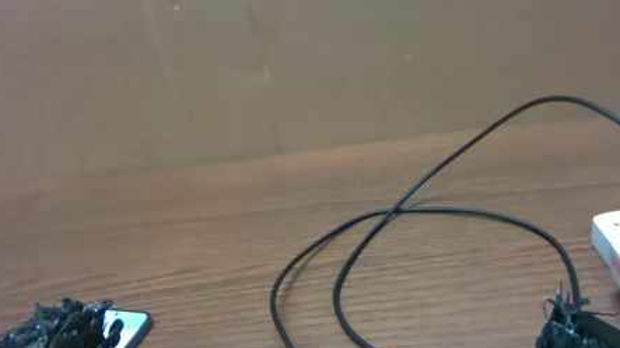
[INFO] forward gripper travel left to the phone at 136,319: 21.6 centimeters
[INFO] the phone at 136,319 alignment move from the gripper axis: 16.1 centimeters left, 20.9 centimeters down
